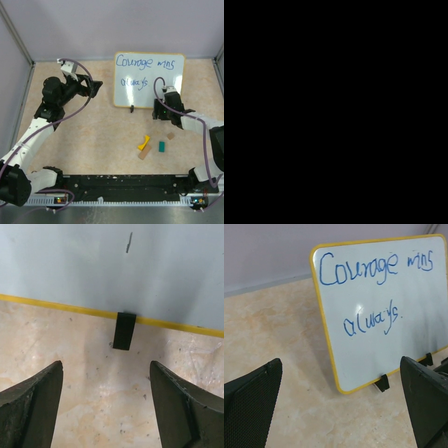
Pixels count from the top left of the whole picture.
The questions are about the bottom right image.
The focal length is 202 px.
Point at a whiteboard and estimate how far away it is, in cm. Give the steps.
Position in the image: (387, 312)
Edge pixels: (376, 239), (389, 374)
Size in the image = √((389 − 376)² + (374 − 239)²) = 136 px
Physical size ≈ 27.7 cm
Distance = focal length × physical size / size in the image = 202 × 27.7 / 136 = 41.1 cm
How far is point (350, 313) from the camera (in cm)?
37.7
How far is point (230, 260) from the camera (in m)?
0.47
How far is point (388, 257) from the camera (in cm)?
40.3
